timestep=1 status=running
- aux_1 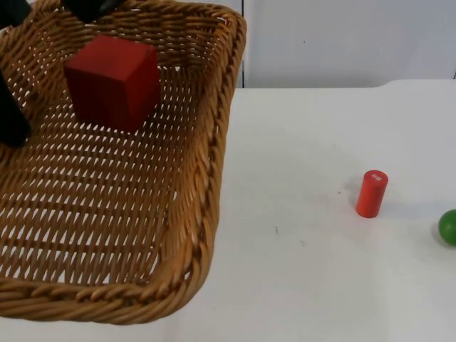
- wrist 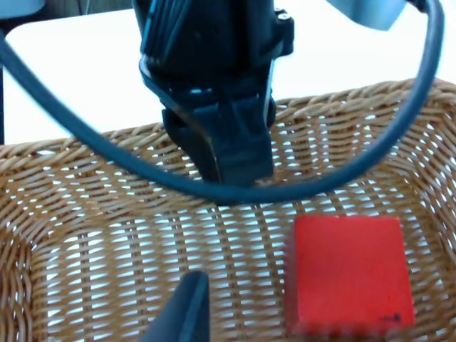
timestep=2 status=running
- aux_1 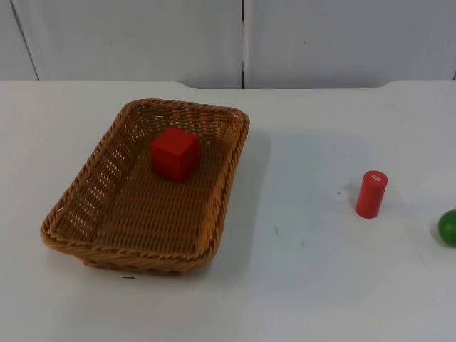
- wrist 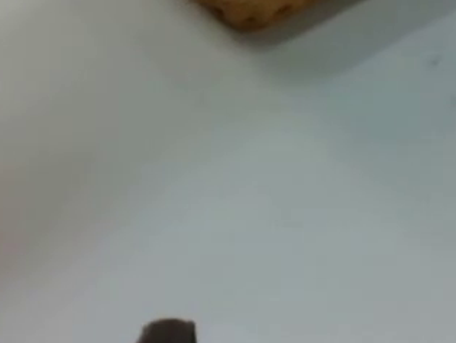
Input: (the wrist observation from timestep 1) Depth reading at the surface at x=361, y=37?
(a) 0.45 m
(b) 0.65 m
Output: b
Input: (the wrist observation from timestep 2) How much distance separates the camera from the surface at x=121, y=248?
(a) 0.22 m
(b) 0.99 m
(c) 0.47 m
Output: c
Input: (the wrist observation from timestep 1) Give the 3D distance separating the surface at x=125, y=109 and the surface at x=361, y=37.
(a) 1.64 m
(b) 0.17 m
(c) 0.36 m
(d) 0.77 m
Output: c
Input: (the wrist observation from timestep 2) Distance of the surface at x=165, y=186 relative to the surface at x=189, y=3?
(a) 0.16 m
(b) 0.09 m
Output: a
